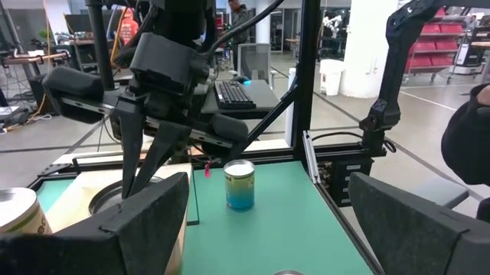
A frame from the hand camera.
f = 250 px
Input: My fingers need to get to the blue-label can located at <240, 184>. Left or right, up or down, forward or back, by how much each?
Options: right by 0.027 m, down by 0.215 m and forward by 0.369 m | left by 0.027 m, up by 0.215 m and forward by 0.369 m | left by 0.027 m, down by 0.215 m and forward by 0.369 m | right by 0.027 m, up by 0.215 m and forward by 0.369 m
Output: left by 0.027 m, down by 0.215 m and forward by 0.369 m
